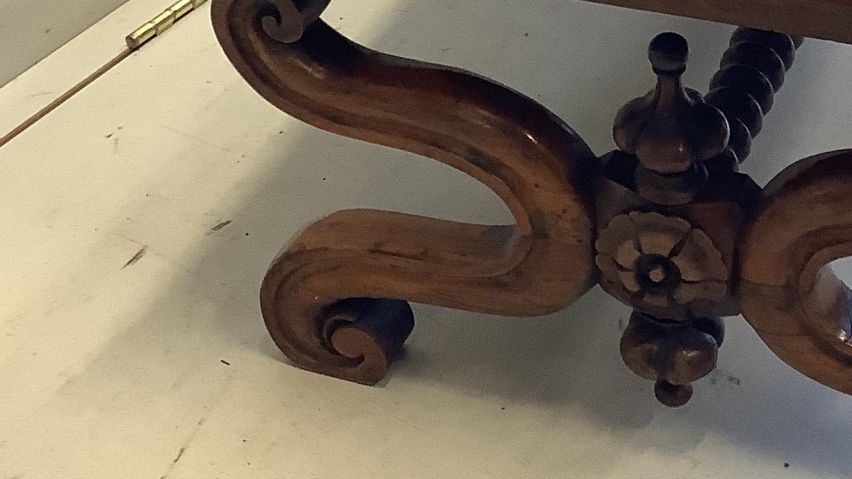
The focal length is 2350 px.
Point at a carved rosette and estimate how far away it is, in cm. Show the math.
Position in the image: (661, 264)
Edge pixels: (598, 239), (726, 289)
Span in the image = sqrt((726 - 598)^2 + (289 - 239)^2) = 137 px
Actual span ≈ 6.7 cm
Depth = focal length * actual span / span in the image = 2350 * 6.7 / 137 = 114.9 cm
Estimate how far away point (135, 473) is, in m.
1.207
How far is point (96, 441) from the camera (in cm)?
122.5
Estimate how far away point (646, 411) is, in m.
1.233
